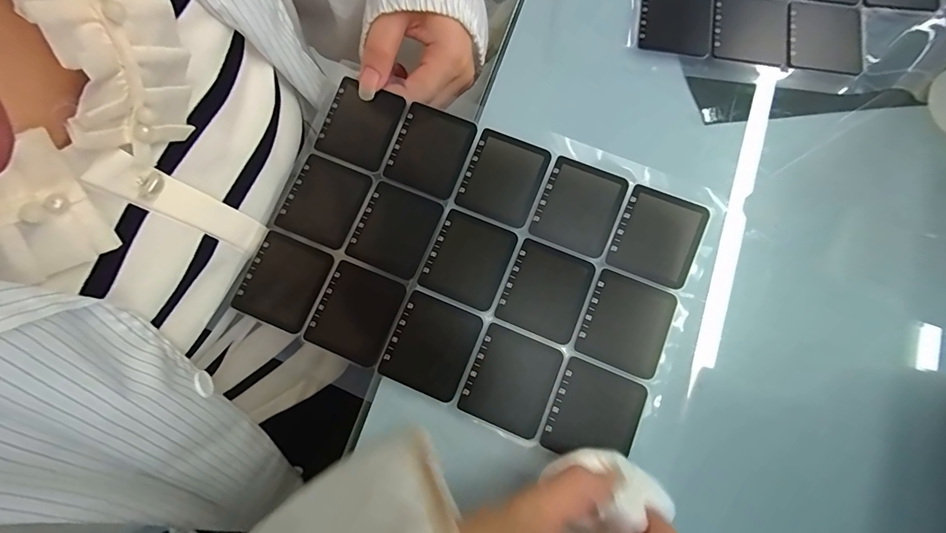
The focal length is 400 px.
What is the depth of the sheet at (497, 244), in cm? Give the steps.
Endpoints: (274, 216), (662, 355)
Actual size ≈ 26.4 cm
Size in pixels = √((662 - 274)² + (355 - 216)²) = 412 px
Depth = focal length · actual size / size in pixels = 400 · 26.4 / 412 = 25.6 cm
